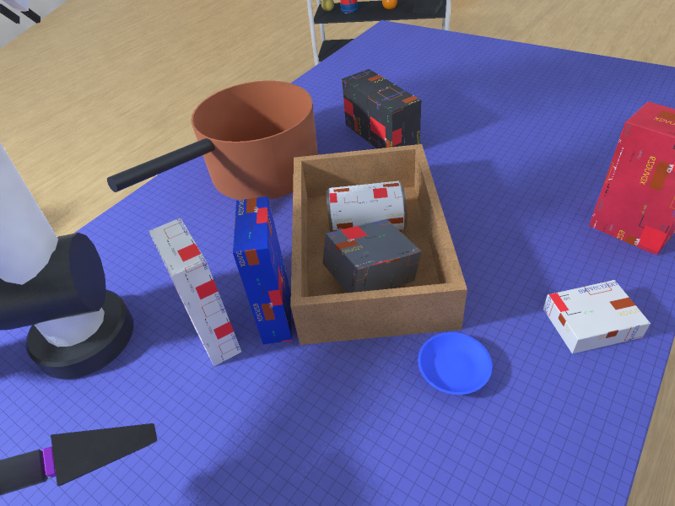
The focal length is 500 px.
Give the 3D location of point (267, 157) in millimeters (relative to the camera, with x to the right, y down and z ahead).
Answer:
(-109, -148, 778)

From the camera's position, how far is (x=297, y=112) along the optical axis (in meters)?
0.91

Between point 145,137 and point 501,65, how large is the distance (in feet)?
5.51

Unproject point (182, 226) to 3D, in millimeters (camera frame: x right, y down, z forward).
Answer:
(-169, -29, 549)

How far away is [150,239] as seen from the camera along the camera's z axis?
31.12 inches

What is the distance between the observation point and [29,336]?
2.056 feet

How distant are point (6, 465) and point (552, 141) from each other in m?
0.88

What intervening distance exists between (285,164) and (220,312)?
320 mm

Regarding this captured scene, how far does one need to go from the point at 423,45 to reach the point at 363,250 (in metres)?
0.79

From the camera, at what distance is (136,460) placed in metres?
0.54

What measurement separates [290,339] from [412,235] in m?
0.24

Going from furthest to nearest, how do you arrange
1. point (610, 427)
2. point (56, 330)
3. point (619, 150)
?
point (619, 150), point (56, 330), point (610, 427)

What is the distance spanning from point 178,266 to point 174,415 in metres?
0.18

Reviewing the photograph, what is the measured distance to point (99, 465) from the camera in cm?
39.9

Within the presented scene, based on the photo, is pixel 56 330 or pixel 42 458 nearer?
pixel 42 458

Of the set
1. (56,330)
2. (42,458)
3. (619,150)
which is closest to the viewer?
(42,458)

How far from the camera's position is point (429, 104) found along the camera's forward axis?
1.01 m

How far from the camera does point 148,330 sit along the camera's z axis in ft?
2.17

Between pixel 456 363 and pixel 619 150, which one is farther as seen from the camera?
pixel 619 150

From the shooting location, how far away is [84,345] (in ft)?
2.00

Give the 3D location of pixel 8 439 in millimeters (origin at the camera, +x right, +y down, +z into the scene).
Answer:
(-371, 210, 567)

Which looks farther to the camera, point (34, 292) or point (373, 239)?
point (373, 239)

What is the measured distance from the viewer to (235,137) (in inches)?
37.21
